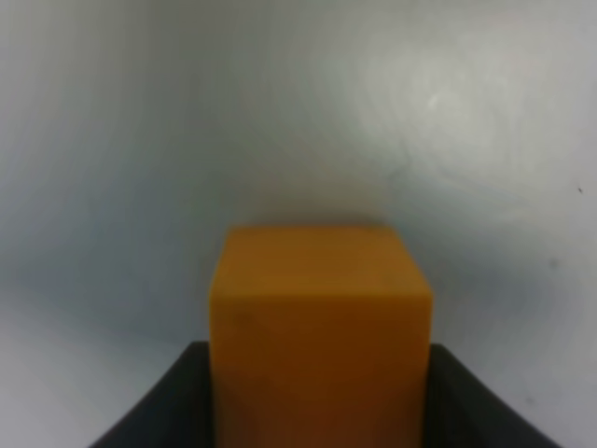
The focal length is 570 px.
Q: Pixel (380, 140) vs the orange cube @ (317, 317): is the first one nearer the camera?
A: no
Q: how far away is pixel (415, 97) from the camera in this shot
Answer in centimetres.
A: 13.6 centimetres
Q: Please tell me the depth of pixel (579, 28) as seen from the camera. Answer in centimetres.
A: 12.8 centimetres
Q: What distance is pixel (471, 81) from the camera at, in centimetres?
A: 13.4 centimetres
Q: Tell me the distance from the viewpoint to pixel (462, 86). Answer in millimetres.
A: 135 millimetres
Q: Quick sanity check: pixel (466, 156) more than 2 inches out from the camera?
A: yes
